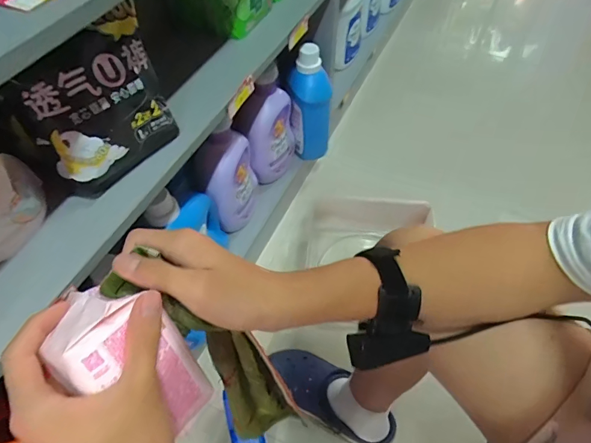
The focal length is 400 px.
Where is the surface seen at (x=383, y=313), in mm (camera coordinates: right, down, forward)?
(75, 79, 344)

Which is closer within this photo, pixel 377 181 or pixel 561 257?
pixel 561 257

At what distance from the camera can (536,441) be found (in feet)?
1.292

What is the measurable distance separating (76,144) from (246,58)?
44.1cm

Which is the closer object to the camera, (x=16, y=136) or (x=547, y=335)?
(x=547, y=335)

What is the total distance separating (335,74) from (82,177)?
45.33 inches

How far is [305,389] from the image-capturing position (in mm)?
817

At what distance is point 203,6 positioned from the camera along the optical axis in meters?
0.749

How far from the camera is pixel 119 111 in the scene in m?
0.502

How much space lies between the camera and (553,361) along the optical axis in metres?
0.389

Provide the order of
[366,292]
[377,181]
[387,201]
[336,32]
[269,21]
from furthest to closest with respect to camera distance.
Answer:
[377,181]
[336,32]
[387,201]
[269,21]
[366,292]

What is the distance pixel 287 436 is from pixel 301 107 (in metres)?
0.758

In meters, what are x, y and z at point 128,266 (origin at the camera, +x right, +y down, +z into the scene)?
(-0.122, 0.033, 0.295)

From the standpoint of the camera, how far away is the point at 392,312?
0.341 metres

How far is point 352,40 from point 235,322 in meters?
1.303

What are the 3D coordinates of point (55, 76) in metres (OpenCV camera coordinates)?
(-0.264, -0.159, 0.444)

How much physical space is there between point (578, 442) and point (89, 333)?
0.436m

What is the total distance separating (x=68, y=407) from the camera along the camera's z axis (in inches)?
9.91

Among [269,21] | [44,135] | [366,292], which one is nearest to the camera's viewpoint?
[366,292]

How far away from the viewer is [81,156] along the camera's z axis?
0.489 meters

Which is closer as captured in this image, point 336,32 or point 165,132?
point 165,132

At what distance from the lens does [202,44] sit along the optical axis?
0.818 m

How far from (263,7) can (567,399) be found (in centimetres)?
78.6
